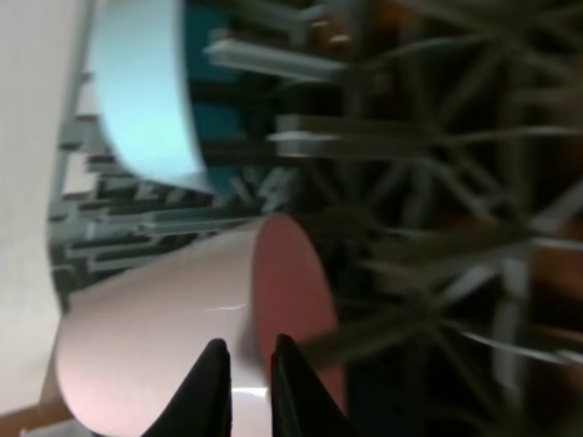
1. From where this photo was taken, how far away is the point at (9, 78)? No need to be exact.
Around 41 cm.
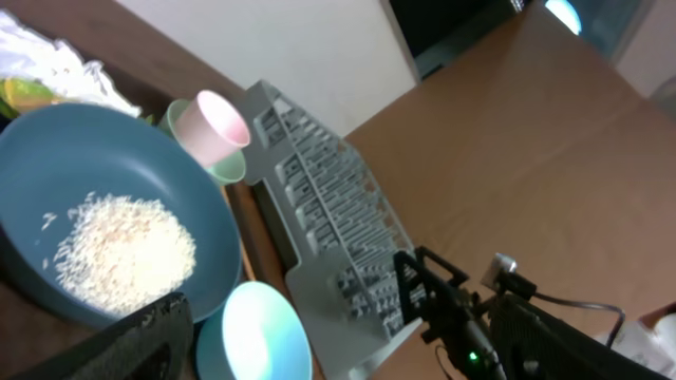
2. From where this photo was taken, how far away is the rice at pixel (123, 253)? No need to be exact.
Around 29 cm.
